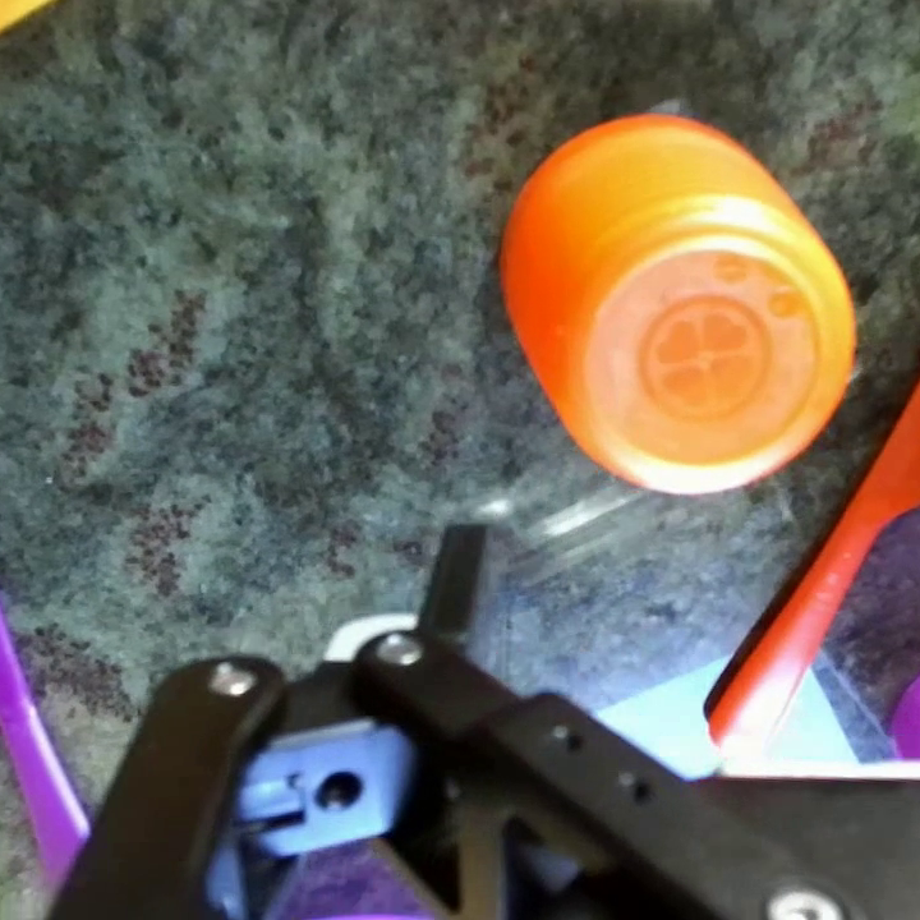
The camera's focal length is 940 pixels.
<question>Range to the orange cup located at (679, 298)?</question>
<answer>~16.4 centimetres</answer>
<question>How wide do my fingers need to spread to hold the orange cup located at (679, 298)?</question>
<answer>~5.5 centimetres</answer>
